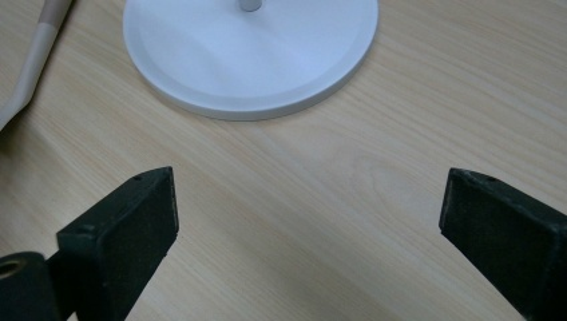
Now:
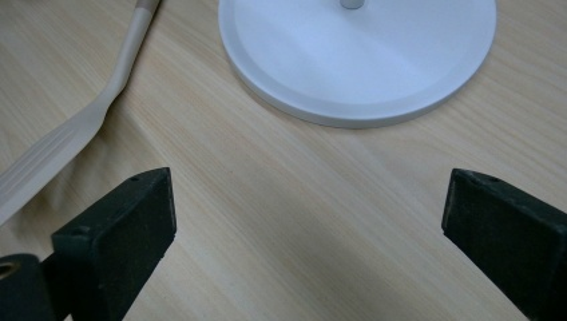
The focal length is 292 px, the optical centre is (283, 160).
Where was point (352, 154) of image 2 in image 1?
[255, 144]
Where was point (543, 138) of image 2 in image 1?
[425, 112]
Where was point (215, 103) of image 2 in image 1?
[124, 109]
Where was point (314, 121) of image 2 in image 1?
[218, 116]
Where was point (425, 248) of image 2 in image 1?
[325, 222]
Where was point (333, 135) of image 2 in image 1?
[238, 128]
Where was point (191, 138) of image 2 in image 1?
[100, 145]
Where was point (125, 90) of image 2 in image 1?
[30, 104]
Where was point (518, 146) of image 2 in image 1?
[404, 121]
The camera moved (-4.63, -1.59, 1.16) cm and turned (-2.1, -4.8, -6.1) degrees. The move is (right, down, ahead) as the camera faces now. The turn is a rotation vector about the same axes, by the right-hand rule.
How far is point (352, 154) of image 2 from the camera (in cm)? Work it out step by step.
Match in image 1: (255, 144)
Lens distortion: small
With the camera's turn undone = (255, 144) rotated by (2.1, 4.8, 6.1) degrees = (282, 132)
Parallax in x = 282 − 352 = -70 px
Pixels from centre = 282 − 283 = -1 px
Depth = (focal length × move right − pixels from centre × move ahead) / parallax = (292 × (-4.63) − (-1) × 1.16) / (-70) = (-1351.96 − (-1.16)) / (-70) = -1350.8 / (-70) = 19.3 cm
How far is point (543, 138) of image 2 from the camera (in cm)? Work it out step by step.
Match in image 1: (425, 112)
Lens distortion: small
With the camera's turn undone = (425, 112) rotated by (2.1, 4.8, 6.1) degrees = (463, 116)
Parallax in x = 463 − 543 = -80 px
Pixels from centre = 463 − 283 = 180 px
Depth = (focal length × move right − pixels from centre × move ahead) / parallax = (292 × (-4.63) − 180 × 1.16) / (-80) = (-1351.96 − 208.8) / (-80) = -1560.76 / (-80) = 19.5 cm
